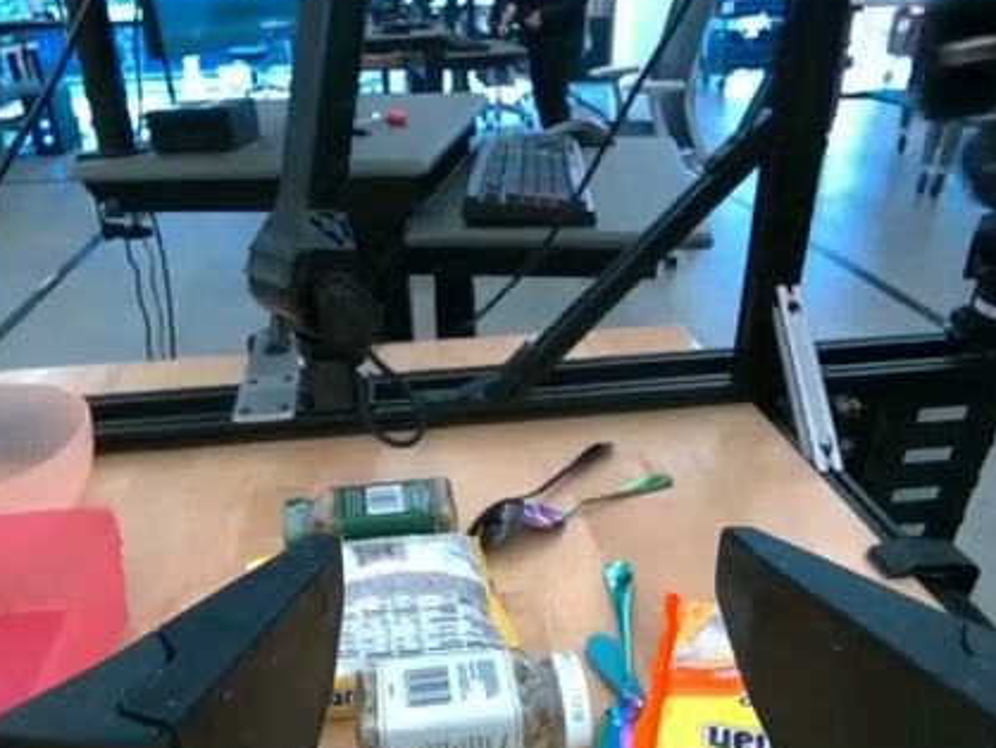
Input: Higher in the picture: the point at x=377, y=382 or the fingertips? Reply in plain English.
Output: In the picture, the point at x=377, y=382 appears higher than the fingertips.
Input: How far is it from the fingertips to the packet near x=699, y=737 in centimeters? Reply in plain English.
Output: The fingertips are 27.9 centimetres from the packet near x=699, y=737.
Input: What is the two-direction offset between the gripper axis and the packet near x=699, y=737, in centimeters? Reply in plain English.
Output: Aligning the claw with the packet near x=699, y=737 in the gripper's own frame takes 9.8 centimetres right and 19.3 centimetres down.
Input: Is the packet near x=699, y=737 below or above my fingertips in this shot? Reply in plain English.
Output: In the shot, the packet near x=699, y=737 is below the fingertips.
